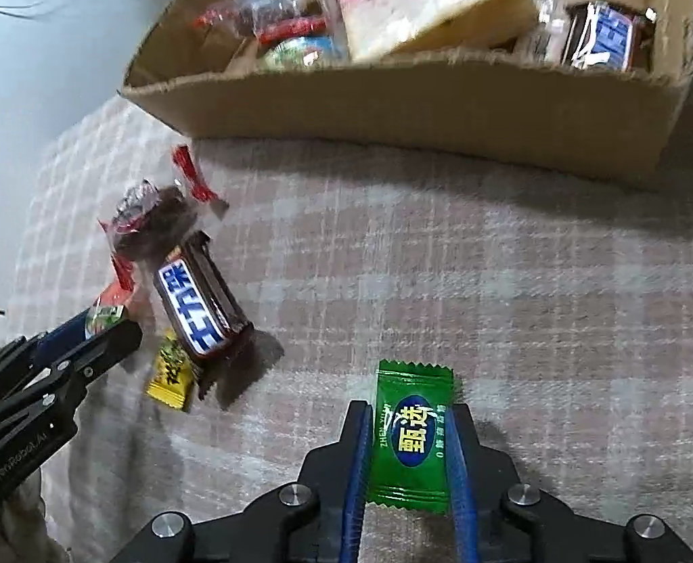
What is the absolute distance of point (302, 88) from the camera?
132mm

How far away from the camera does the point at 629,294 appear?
0.116 meters

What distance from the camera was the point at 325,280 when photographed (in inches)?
6.70

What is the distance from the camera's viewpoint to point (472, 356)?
13.6 centimetres

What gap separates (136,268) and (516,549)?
0.768 feet

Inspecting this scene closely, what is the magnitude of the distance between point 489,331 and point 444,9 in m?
0.121

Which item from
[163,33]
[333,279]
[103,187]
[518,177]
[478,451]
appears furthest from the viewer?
[103,187]

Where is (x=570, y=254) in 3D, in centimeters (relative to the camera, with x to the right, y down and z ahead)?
(7.6, -1.0, 12.8)

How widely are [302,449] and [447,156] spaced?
130 mm

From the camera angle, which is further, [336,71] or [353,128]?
[353,128]

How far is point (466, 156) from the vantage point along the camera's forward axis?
155mm

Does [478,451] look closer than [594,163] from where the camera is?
Yes

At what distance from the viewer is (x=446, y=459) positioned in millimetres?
105

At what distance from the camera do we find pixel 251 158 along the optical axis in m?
0.209

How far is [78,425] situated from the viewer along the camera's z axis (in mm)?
238

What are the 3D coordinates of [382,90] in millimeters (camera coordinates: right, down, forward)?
(9, -59, 120)

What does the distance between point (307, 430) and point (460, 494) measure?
8.6cm

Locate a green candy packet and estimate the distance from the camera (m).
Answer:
[413, 436], 0.117 m
